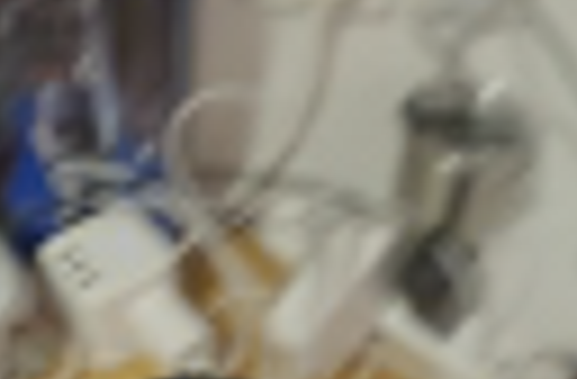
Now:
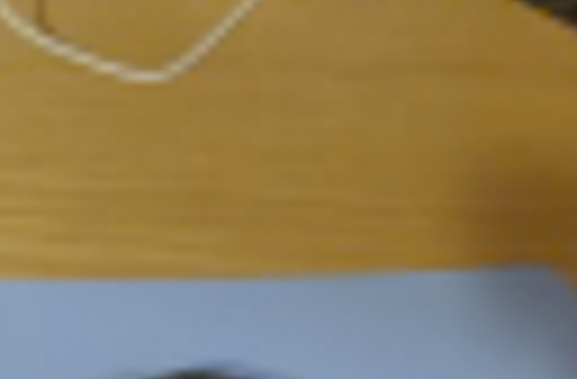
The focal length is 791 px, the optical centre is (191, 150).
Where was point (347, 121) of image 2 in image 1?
out of view
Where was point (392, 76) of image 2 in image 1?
out of view
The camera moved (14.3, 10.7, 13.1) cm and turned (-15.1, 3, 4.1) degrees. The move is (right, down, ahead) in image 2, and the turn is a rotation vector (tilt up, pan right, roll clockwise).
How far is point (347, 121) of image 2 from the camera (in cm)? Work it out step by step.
In image 1: out of view, so can't triangulate
Depth by eye ≈ 28.9 cm
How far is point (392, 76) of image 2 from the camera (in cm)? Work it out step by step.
In image 1: out of view, so can't triangulate
Depth by eye ≈ 30.5 cm
